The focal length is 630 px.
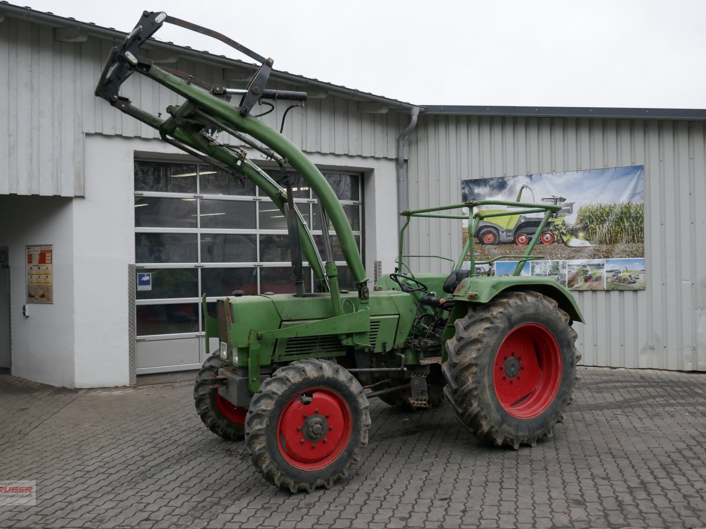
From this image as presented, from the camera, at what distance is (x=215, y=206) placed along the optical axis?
9763mm

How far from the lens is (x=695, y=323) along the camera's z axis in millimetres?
8945

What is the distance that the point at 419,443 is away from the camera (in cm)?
568

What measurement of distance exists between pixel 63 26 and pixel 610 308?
328 inches

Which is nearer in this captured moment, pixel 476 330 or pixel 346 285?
pixel 476 330

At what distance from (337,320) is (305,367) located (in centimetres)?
74

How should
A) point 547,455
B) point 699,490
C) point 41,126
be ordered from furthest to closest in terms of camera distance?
1. point 41,126
2. point 547,455
3. point 699,490

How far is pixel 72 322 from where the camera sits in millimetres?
8278

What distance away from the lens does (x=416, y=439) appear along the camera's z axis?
19.1ft

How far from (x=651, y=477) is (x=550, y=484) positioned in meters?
0.77

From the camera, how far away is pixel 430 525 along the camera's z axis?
390cm

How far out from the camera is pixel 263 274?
10140 mm

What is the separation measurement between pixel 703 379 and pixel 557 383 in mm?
3998

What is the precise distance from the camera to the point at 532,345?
588cm

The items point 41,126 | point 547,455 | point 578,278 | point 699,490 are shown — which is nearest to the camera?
point 699,490

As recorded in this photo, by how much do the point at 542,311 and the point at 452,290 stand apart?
33.0 inches

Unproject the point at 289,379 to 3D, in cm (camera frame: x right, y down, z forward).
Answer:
(-44, 81, 449)

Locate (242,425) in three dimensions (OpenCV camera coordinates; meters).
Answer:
(-1.01, 1.47, 5.80)

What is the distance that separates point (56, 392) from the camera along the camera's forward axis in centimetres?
826

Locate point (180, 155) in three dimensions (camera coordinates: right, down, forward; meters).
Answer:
(-2.47, -1.56, 9.14)

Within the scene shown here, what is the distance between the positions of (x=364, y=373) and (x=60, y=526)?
8.58 feet

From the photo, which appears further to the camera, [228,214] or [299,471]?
[228,214]

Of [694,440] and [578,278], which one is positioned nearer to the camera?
[694,440]
